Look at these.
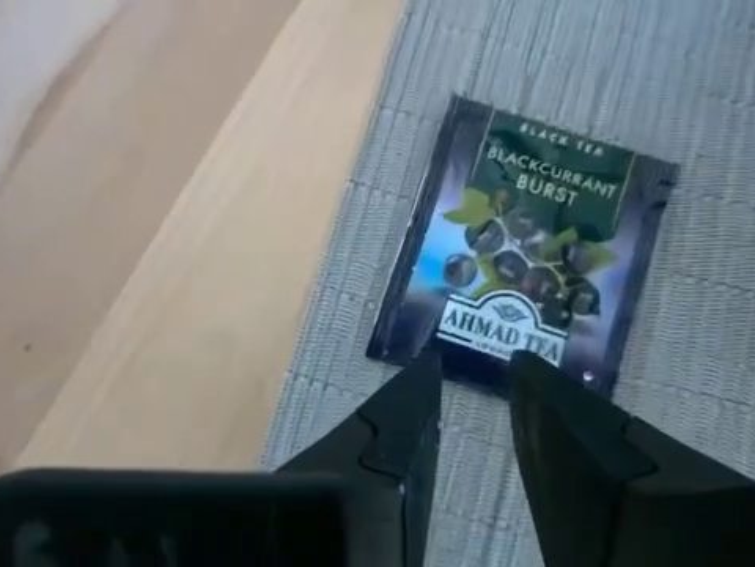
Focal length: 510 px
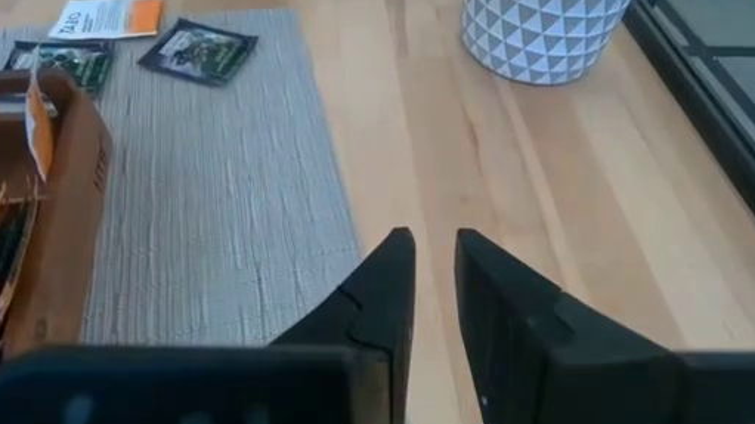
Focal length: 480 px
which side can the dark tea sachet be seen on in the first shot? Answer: right
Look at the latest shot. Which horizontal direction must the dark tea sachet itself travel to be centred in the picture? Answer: right
